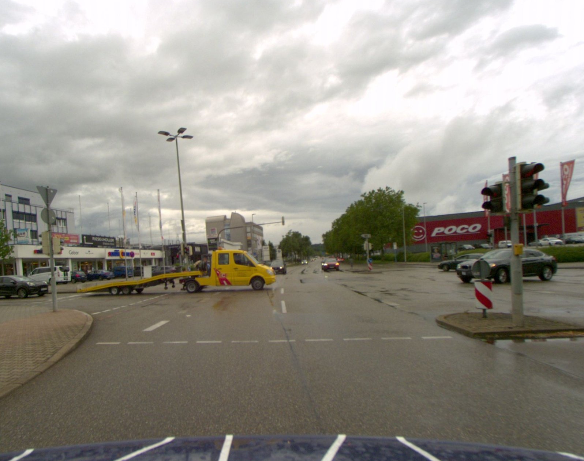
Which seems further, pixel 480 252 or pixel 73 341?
pixel 480 252

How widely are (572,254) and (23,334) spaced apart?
132ft

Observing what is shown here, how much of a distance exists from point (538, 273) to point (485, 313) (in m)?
12.7

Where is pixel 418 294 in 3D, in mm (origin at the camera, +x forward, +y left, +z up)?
(13695, -4694, -2549)

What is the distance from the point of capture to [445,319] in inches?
334

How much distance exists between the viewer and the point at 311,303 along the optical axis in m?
12.3

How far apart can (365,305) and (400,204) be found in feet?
197

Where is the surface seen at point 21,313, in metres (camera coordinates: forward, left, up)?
(11.01, 10.49, -3.17)

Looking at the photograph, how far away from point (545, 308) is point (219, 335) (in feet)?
28.8

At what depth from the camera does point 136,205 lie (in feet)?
117

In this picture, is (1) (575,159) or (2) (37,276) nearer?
(2) (37,276)

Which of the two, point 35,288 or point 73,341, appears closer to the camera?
point 73,341

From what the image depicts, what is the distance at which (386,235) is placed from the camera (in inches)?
2464

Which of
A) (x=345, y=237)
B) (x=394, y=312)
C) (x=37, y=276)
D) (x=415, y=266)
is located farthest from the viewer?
(x=345, y=237)

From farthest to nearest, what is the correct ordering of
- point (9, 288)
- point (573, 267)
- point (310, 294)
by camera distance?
point (573, 267) → point (9, 288) → point (310, 294)

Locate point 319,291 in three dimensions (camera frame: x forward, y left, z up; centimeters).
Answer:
(1656, -121, -302)

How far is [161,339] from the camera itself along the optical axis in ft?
22.5

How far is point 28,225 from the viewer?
52205 millimetres

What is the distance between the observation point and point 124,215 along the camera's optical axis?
3210cm

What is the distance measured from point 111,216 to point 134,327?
156 feet

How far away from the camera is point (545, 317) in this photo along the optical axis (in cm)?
883

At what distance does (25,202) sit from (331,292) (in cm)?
6280

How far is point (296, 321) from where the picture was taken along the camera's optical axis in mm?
8827
